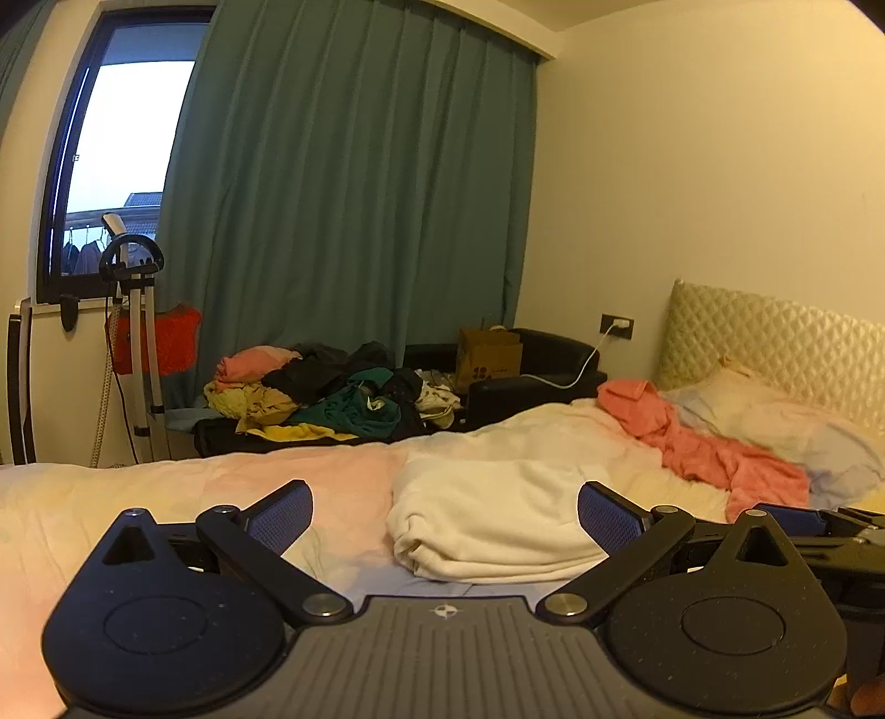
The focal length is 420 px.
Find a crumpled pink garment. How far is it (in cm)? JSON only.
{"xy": [701, 441], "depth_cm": 100.8}
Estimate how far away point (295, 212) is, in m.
1.547
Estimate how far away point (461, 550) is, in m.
0.539
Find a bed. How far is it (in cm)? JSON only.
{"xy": [166, 498], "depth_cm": 56.5}
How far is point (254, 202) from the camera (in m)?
1.433
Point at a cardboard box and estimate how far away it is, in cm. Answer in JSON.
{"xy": [490, 354], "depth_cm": 186.5}
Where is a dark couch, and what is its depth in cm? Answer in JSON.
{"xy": [553, 360], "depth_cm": 183.4}
